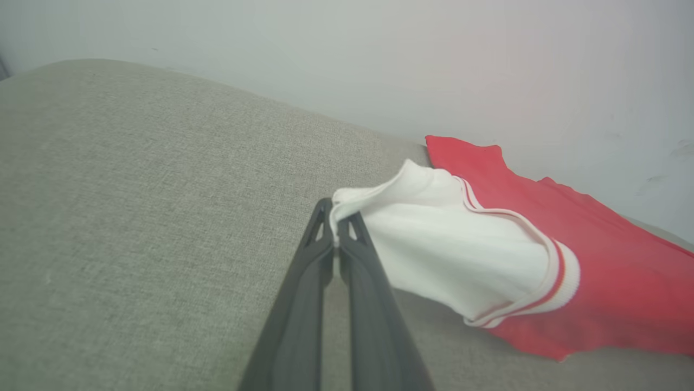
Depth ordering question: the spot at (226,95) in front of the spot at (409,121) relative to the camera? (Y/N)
Y
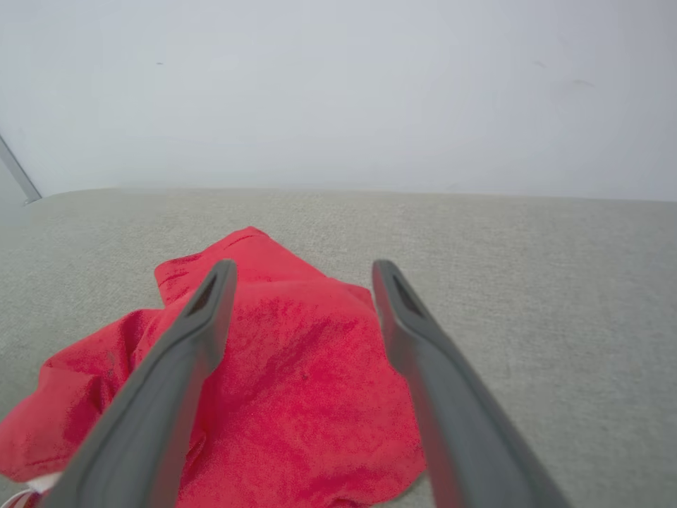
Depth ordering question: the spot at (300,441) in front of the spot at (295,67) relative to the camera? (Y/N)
Y
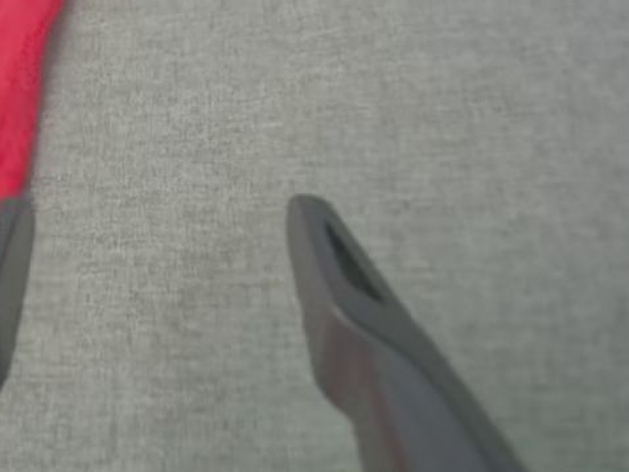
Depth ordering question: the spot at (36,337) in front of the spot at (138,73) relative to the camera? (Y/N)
Y
